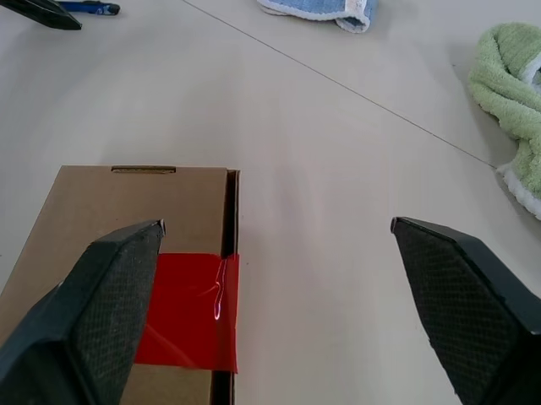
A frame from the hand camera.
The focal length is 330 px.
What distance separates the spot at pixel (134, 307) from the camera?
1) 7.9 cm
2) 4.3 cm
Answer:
1
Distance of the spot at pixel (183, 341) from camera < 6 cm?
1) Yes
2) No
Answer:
2
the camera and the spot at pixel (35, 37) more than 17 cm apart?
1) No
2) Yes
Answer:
2
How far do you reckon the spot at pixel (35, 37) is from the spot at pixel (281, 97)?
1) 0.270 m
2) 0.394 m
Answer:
1
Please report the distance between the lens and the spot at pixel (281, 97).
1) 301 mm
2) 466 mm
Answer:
1
